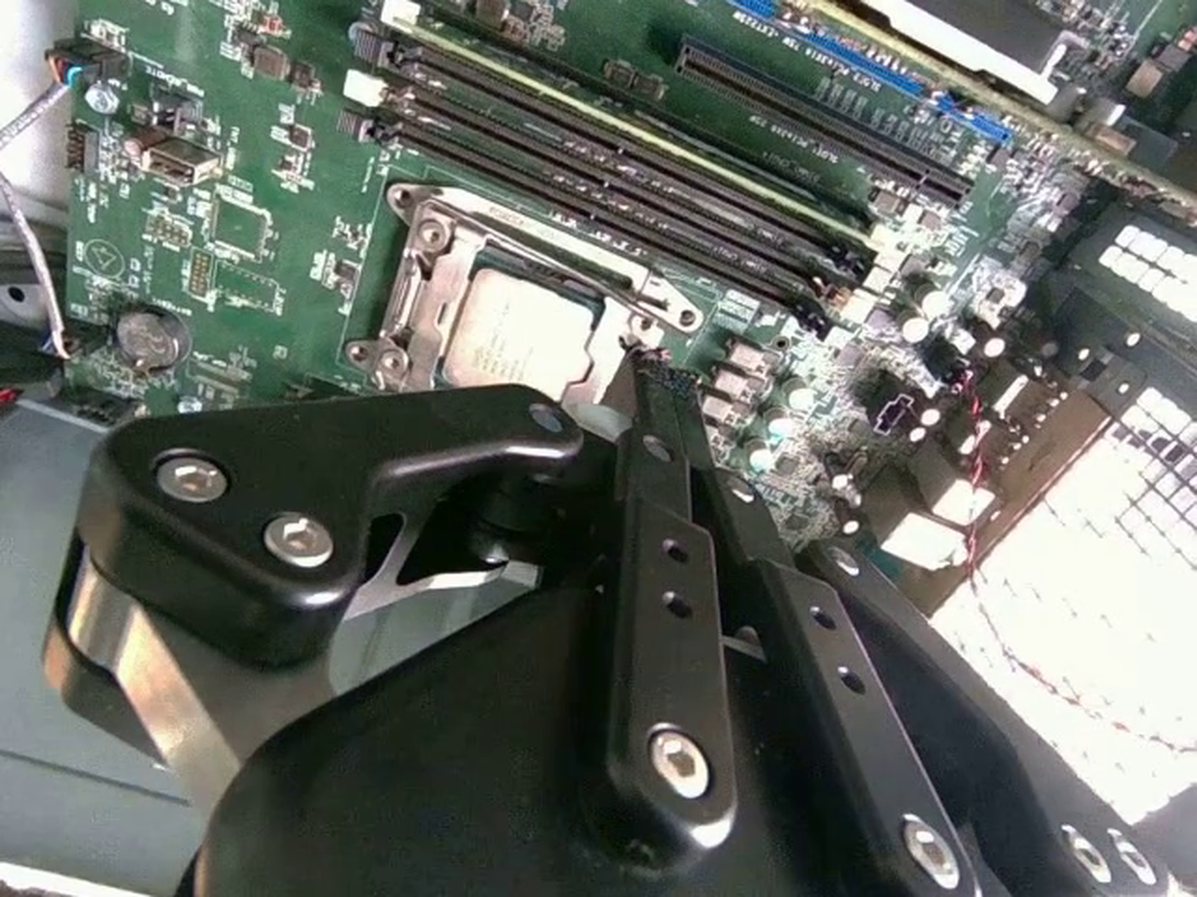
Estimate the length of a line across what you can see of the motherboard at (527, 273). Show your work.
Actual size ≈ 31.0 cm
Edges: (68, 273), (1042, 273)
Apparent size = 1042 − 68 = 974 px
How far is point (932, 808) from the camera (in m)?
0.070
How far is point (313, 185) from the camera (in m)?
0.220
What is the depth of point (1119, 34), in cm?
19.0
